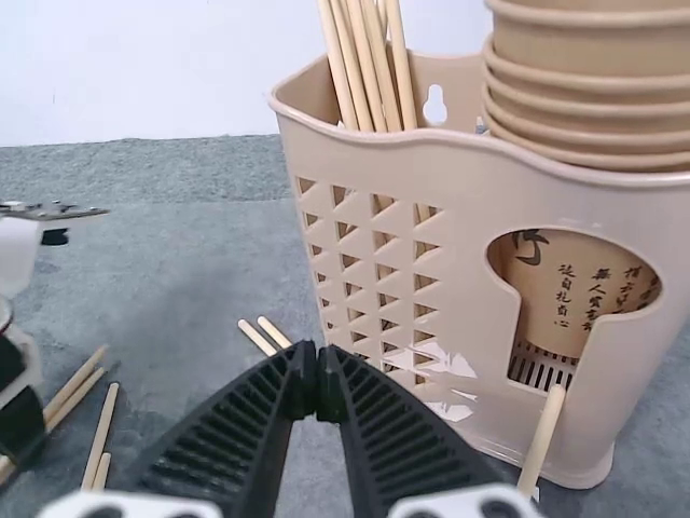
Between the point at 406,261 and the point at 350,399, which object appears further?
the point at 406,261

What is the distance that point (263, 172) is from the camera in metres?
0.43

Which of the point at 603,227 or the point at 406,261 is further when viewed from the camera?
the point at 406,261

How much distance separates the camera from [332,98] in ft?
0.62

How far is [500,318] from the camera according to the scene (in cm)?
16.6

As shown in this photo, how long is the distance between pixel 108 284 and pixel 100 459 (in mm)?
137

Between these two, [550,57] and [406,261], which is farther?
[406,261]

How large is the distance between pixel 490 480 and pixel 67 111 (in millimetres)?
566

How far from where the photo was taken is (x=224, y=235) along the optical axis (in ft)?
1.23

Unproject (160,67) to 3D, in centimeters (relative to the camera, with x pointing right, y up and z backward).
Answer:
(-18.6, 18.2, -46.2)

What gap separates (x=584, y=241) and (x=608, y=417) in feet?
0.26

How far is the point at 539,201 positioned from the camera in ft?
0.42

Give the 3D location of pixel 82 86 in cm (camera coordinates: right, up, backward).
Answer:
(-27.3, 17.2, -48.6)

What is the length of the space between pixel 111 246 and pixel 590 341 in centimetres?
35.0

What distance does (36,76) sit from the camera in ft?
1.59

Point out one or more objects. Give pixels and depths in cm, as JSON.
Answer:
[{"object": "single chopstick", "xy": [541, 433], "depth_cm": 17.3}]

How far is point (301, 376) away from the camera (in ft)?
0.39

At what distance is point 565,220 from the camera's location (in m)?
0.13
